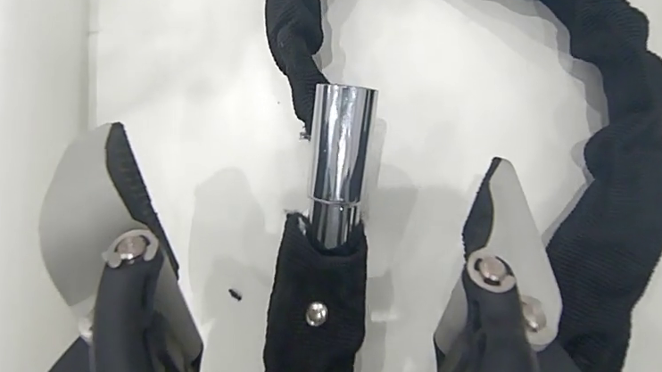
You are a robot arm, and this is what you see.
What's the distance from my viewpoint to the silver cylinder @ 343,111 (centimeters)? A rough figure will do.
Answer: 12 centimeters.
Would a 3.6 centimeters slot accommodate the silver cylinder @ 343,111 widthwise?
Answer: Yes.
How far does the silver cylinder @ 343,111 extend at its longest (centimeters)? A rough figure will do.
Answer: 5 centimeters.
